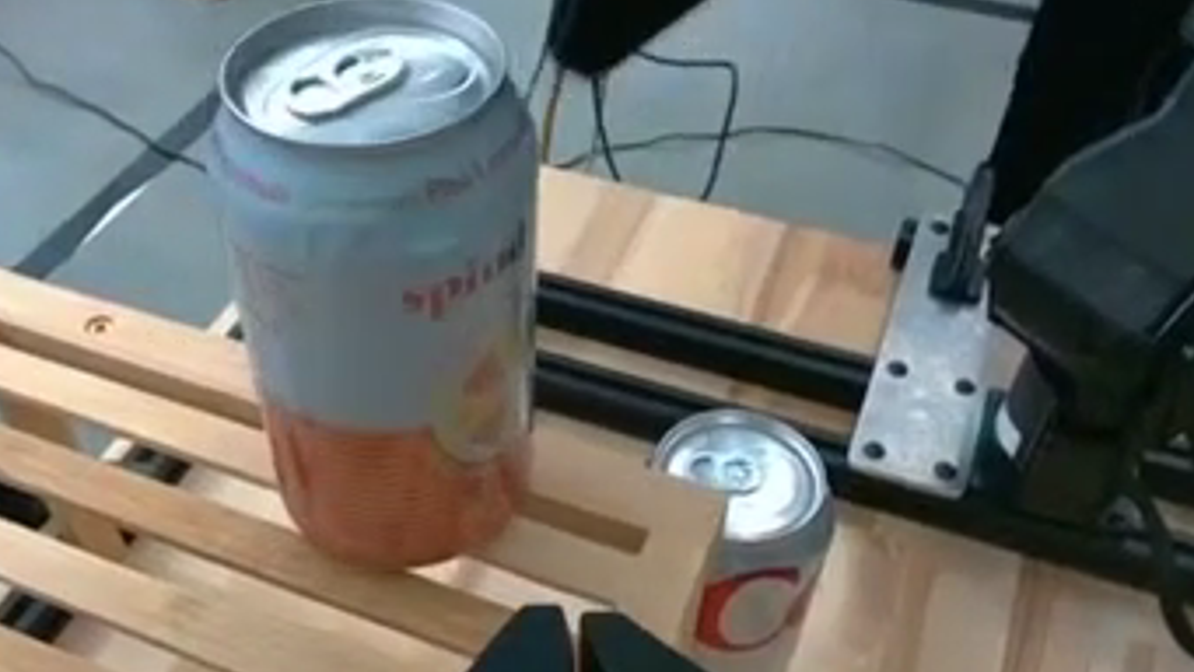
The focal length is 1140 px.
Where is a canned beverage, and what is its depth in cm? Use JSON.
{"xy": [376, 134], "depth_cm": 20.0}
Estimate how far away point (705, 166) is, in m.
2.125
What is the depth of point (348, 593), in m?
0.279
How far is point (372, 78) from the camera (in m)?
0.210
